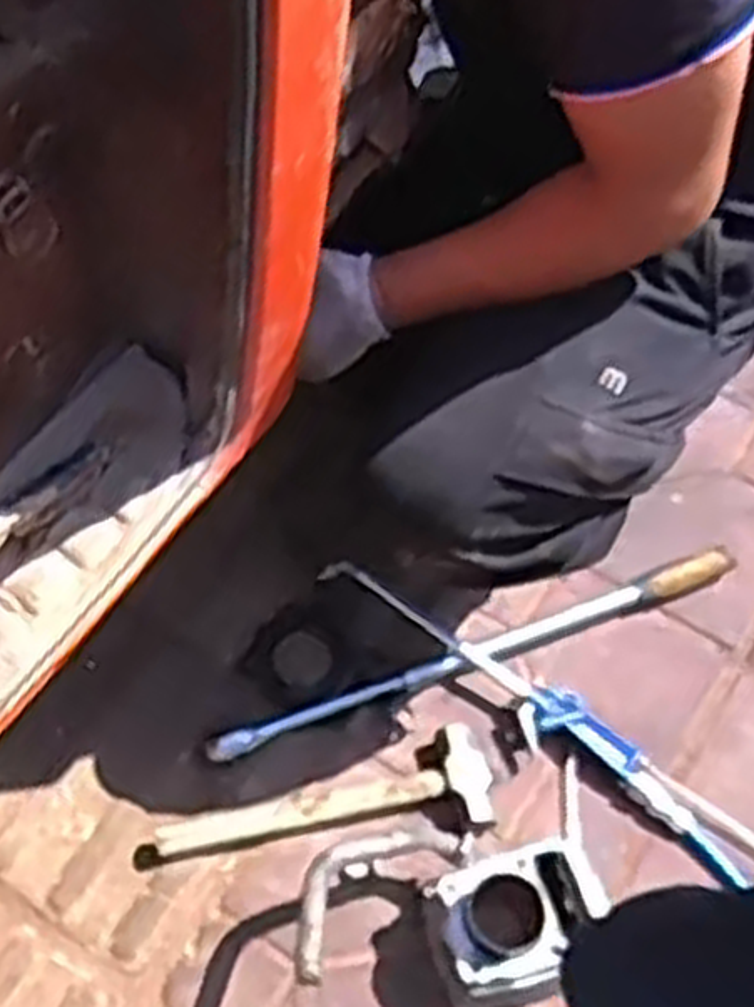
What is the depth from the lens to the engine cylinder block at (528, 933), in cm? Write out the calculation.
Opposite edges: (433, 960), (605, 892)
Real span parallel to the image plane ≈ 16.4 cm
Span in pixels = sqrt((605 - 433)^2 + (960 - 892)^2) = 185 px
Focal length ≈ 1320 px
Distance from the camera = focal length * real span / span in pixels = 1320 * 16.4 / 185 = 117.0 cm
